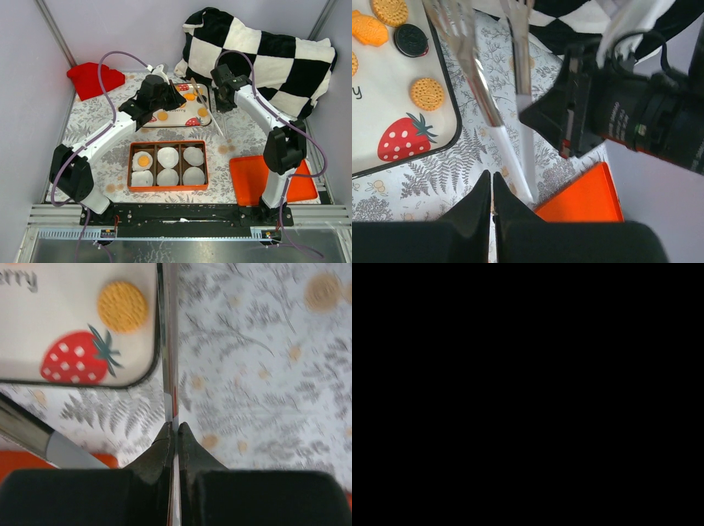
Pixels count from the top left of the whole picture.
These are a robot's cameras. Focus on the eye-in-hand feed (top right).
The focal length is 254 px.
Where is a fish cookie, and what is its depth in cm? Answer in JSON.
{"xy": [360, 27], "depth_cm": 31.2}
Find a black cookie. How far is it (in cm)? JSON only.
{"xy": [411, 39], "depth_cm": 35.4}
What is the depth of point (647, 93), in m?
0.18
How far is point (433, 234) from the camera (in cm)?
3.2
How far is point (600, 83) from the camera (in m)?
0.20
